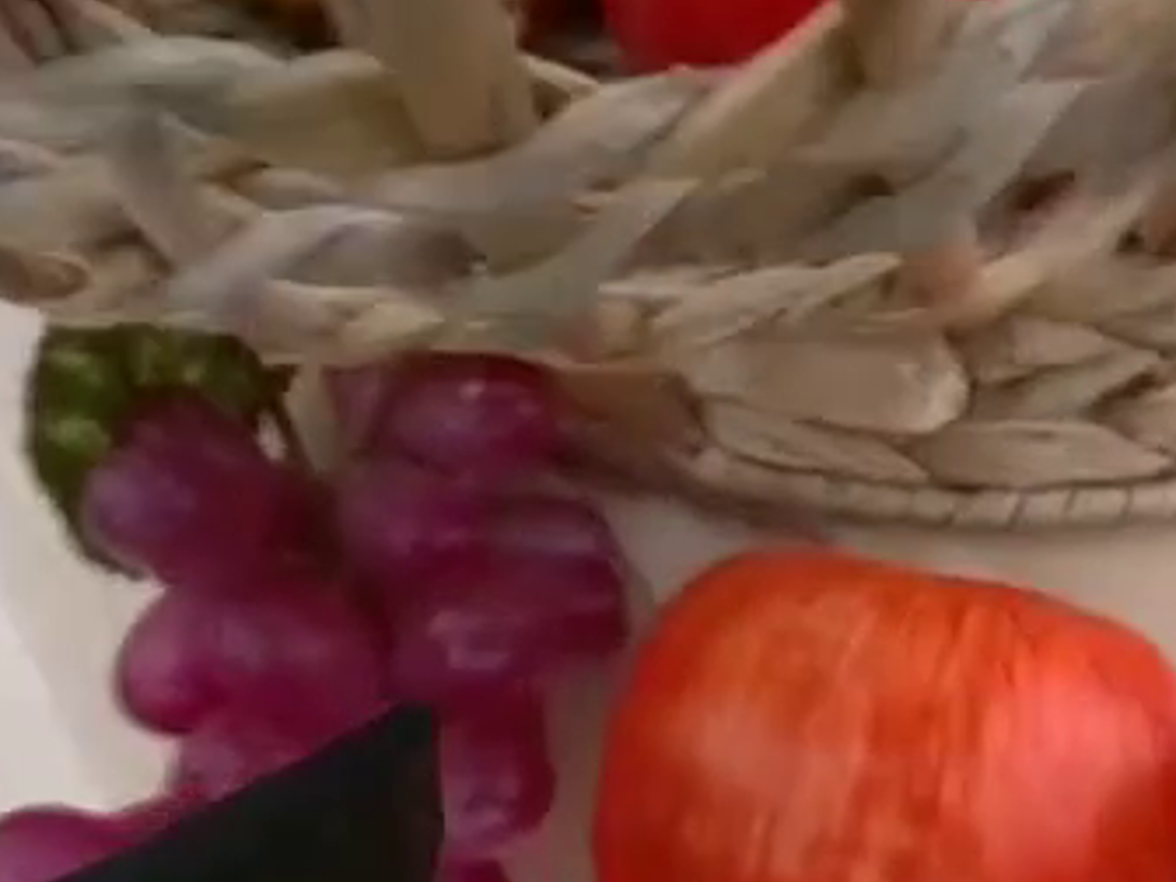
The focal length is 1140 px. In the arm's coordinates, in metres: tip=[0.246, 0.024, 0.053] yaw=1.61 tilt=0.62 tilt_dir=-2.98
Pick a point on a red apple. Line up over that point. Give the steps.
Red apple: pixel (904, 841)
Spot straight below the gripper: (867, 745)
Gap right in the picture ~ 0.003 m
Gap up in the picture ~ -0.009 m
Picture right, in the arm's axes = (cos(yaw), sin(yaw)) = (cos(1.61), sin(1.61)) = (-0.039, 0.999)
Picture up, in the arm's axes = (-sin(yaw), cos(yaw)) = (-0.999, -0.039)
Move = gap right * picture right + gap up * picture up = 0.003 * (-0.039, 0.999) + (-0.009) * (-0.999, -0.039) = (0.009, 0.003) m
Goal = tip + move = (0.246, 0.024) + (0.009, 0.003) = (0.255, 0.027) m
Length of the move = sqrt(0.009**2 + 0.003**2) = 0.009 m
Already lined up (within 0.02 m)? 0.009 < 0.02, so yes
